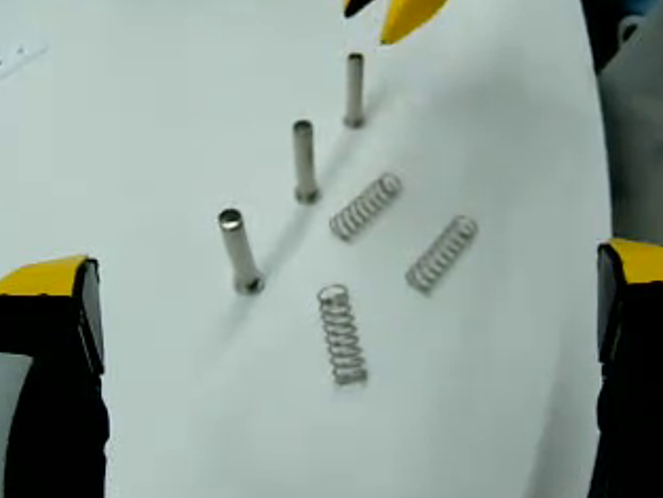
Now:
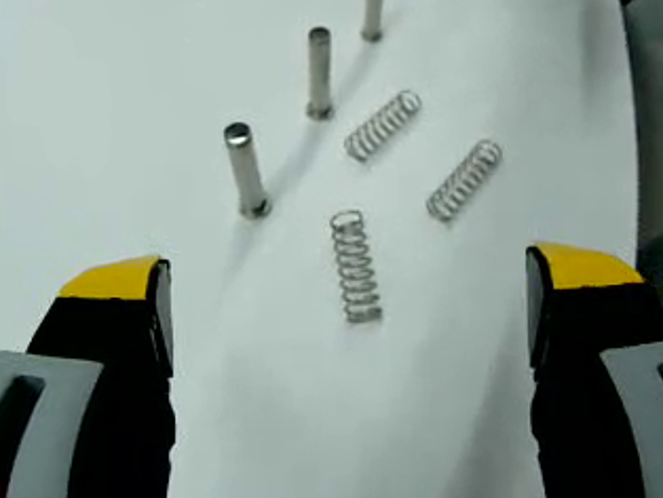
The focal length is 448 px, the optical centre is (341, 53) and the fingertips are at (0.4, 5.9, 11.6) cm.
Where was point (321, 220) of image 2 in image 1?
[310, 294]
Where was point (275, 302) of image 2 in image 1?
[268, 368]
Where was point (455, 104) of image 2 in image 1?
[432, 183]
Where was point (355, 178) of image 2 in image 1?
[341, 255]
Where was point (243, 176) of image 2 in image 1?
[237, 256]
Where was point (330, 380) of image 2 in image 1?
[320, 436]
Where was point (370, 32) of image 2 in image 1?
[352, 119]
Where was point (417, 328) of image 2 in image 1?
[399, 388]
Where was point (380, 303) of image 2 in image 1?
[365, 366]
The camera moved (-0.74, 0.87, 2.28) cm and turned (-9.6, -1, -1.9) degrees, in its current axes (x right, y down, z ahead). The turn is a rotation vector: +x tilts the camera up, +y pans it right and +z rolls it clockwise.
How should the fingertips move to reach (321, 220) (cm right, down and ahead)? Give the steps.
In image 1: (310, 294)
Lens distortion: too large to triangulate
Estimated depth ≈ 21.0 cm
Right of the camera ≈ -0.9 cm
Down from the camera ≈ 8.3 cm
From the fingertips = (right, down, depth) - fingertips = (-0.9, 8.3, 21.0) - (0.4, 5.9, 11.6) = (-1.3, 2.4, 9.4) cm
Would the fingertips close on that exact spot? no
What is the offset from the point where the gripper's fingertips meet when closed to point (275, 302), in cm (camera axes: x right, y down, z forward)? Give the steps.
In image 1: (268, 368)
Lens distortion: too large to triangulate
Estimated depth ≈ 17.5 cm
Right of the camera ≈ -2.9 cm
Down from the camera ≈ 11.1 cm
From the fingertips = (right, down, depth) - fingertips = (-2.9, 11.1, 17.5) - (0.4, 5.9, 11.6) = (-3.3, 5.2, 5.9) cm
Would the fingertips close on that exact spot? no
